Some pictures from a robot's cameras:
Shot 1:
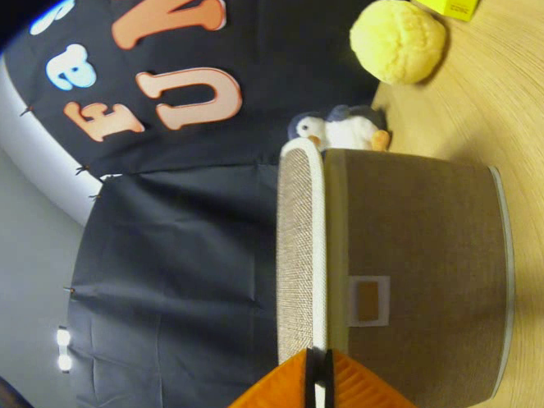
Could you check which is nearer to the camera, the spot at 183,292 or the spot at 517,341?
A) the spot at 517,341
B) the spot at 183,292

A

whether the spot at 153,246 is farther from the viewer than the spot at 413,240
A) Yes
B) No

A

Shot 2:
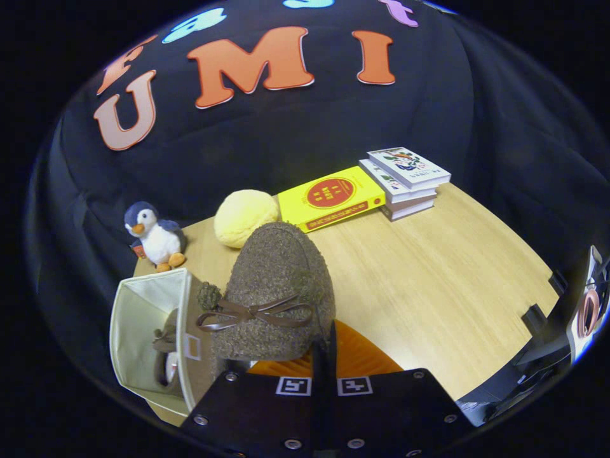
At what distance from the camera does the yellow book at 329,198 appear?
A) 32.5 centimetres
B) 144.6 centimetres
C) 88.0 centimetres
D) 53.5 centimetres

D

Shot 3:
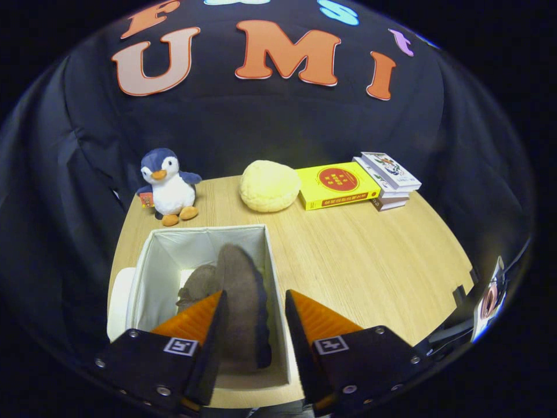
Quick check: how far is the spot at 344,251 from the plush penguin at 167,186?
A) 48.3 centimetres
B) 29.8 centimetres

A

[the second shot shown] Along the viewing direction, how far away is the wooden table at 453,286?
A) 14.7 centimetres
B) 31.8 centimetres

B

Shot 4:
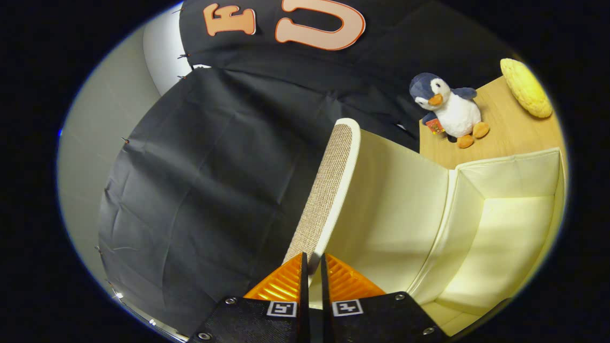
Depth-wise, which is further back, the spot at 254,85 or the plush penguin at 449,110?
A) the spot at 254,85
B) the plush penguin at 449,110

A

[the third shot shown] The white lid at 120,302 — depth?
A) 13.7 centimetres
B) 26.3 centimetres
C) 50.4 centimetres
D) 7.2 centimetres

B

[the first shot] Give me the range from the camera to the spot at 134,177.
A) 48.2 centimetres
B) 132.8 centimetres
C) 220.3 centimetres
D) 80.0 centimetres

B

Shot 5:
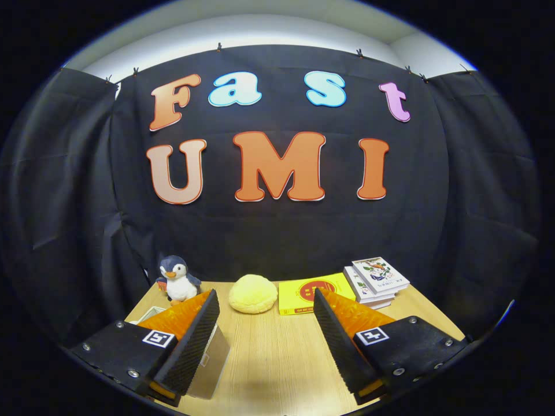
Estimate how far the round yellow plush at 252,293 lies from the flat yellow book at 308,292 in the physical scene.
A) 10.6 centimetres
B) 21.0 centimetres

B

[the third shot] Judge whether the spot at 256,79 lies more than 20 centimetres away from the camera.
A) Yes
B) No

A

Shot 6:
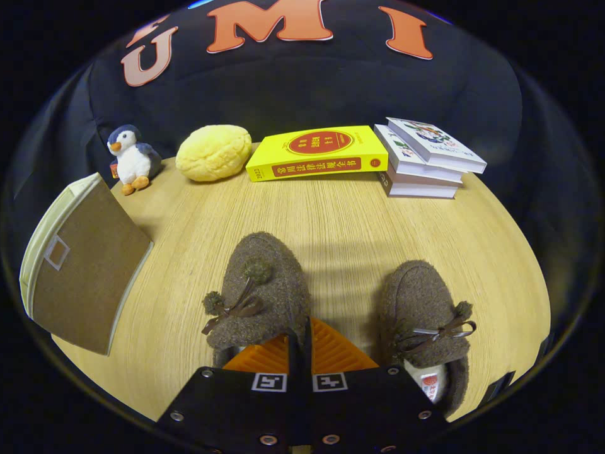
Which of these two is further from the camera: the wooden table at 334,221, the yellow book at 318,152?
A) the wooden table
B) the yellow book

B

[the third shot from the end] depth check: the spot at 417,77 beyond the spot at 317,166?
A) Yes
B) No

B

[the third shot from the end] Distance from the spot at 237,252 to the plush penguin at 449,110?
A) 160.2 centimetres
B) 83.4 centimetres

B

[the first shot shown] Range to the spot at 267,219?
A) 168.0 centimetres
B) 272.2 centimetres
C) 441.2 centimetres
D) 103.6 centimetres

D

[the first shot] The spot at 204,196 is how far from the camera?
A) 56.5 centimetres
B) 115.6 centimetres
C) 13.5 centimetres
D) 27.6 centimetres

B

